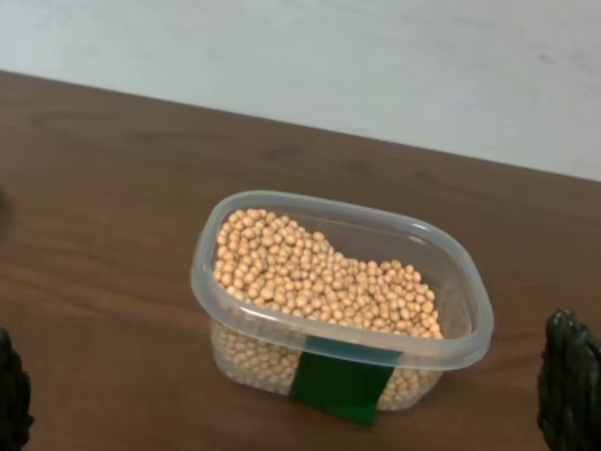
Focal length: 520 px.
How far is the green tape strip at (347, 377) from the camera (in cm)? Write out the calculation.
True span ≈ 4.6 cm
Edge pixels: (299, 361), (382, 389)
Span in pixels = √((382 - 299)² + (389 - 361)²) = 88 px
Depth = focal length × true span / span in pixels = 520 × 4.6 / 88 = 27.2 cm
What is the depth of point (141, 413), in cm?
26.6
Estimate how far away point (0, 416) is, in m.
0.088
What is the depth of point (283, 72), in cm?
59.3
